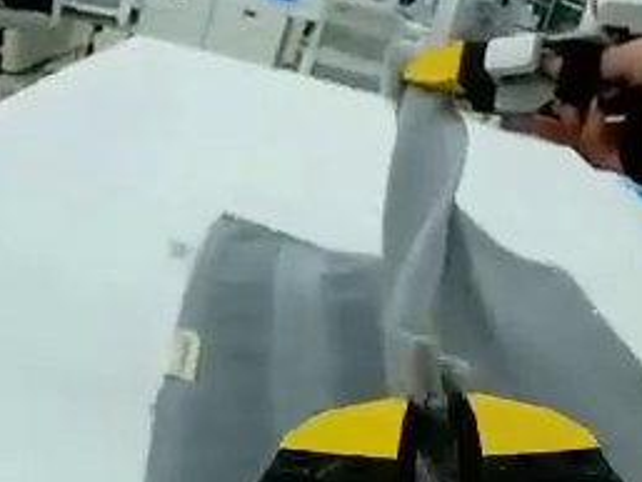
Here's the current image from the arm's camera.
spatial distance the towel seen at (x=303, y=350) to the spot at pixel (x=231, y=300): 7 cm
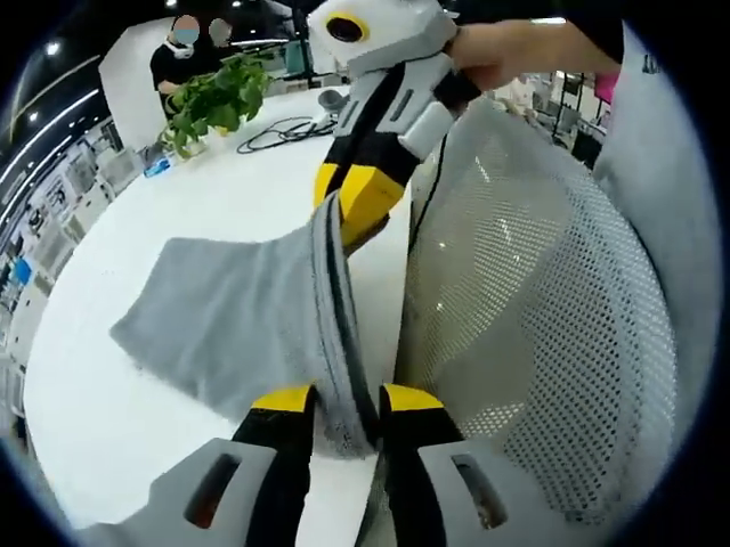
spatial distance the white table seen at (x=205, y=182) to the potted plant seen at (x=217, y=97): 27 cm
